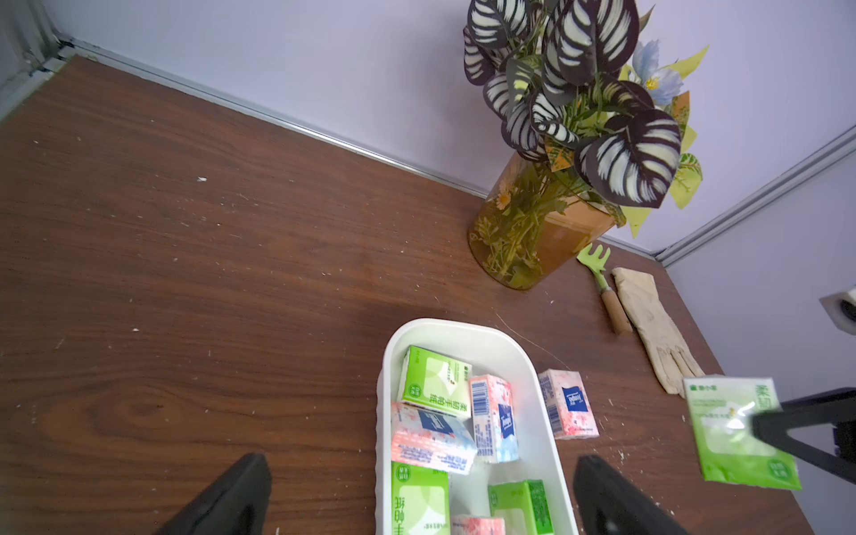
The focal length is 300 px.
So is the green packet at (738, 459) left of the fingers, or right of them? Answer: right
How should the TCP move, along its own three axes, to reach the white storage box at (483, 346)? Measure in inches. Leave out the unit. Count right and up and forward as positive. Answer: +2.4, -4.5, +8.2
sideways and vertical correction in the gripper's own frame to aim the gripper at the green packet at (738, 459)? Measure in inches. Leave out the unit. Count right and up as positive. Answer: +9.4, -4.8
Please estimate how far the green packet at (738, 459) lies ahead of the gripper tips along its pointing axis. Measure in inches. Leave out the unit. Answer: 3.4
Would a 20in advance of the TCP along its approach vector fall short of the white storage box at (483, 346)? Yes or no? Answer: no
